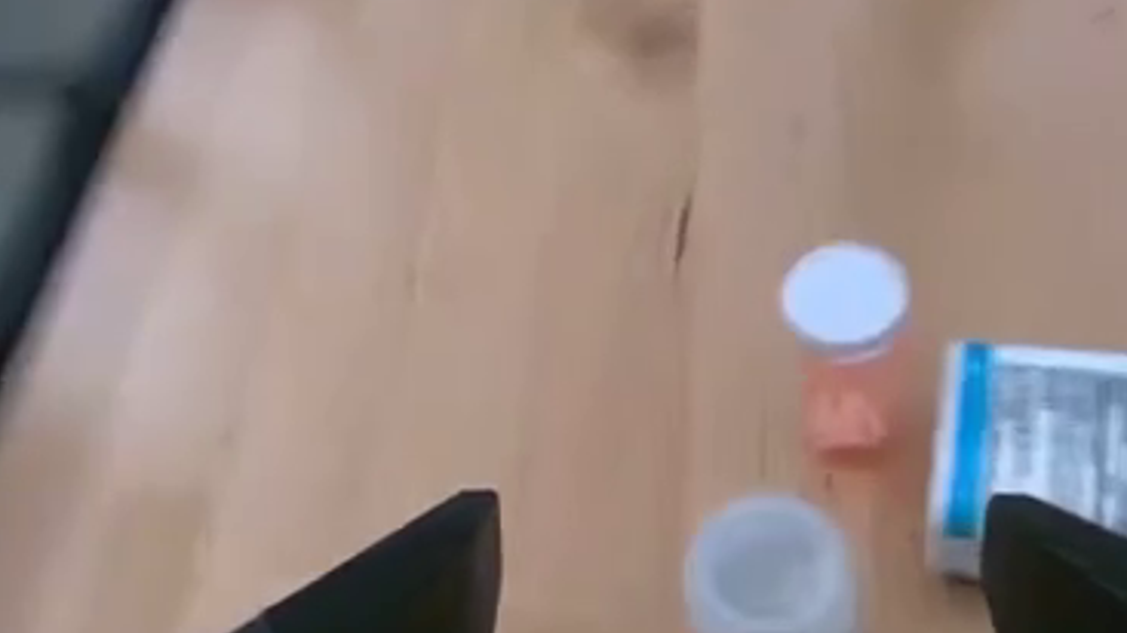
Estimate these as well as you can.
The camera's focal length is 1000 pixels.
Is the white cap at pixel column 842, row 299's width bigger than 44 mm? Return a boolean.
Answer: False
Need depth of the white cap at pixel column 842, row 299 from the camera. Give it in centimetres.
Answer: 20.8 cm.
